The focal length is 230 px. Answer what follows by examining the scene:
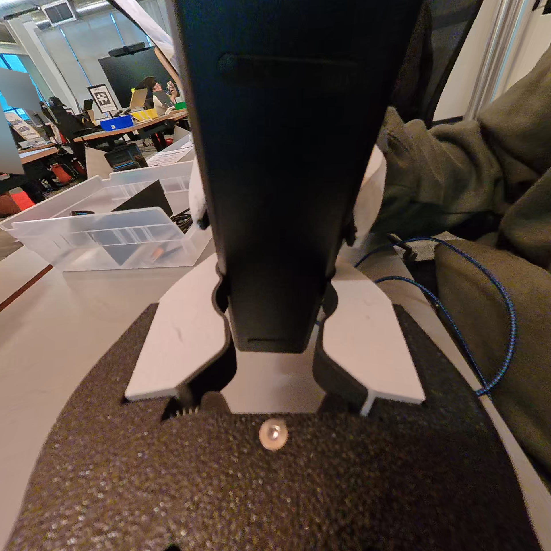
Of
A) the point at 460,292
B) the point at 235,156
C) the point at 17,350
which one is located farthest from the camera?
the point at 17,350

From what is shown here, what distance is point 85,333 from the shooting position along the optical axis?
11.13 inches

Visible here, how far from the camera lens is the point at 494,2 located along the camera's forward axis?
243.9 centimetres

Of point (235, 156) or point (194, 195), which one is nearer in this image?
point (235, 156)

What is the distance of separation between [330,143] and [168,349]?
0.08 meters

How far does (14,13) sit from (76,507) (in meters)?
8.43

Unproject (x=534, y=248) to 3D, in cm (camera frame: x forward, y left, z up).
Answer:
(21.3, -23.9, 2.5)

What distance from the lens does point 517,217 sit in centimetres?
22.9

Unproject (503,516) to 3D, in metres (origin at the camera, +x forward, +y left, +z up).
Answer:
(0.042, -0.041, -0.043)

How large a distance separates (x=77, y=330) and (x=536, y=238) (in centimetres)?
50.6

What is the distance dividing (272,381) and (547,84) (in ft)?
1.17

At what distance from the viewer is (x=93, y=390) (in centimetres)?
6.0

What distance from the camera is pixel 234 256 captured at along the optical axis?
0.09 meters

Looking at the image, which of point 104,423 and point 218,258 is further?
point 218,258

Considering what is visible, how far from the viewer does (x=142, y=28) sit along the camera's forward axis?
805 mm

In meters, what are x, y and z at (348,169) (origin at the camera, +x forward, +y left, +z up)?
(0.068, -0.021, 0.031)

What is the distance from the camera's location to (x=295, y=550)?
1.41 inches

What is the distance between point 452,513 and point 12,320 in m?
0.50

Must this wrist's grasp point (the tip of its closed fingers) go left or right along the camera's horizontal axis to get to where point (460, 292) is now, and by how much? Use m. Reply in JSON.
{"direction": "right", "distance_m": 0.178}

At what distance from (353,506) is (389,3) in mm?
92

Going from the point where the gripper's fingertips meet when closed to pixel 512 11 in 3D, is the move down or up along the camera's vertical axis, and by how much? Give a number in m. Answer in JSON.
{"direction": "up", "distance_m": 2.623}

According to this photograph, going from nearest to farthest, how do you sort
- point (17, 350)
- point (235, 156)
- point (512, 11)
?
point (235, 156), point (17, 350), point (512, 11)

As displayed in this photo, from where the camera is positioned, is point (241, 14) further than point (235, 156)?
No

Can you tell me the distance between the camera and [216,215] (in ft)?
0.27

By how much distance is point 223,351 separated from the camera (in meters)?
0.07

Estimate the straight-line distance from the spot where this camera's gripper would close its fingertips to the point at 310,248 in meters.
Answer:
0.06

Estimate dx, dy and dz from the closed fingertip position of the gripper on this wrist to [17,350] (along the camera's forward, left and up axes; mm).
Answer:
(139, 313, -102)
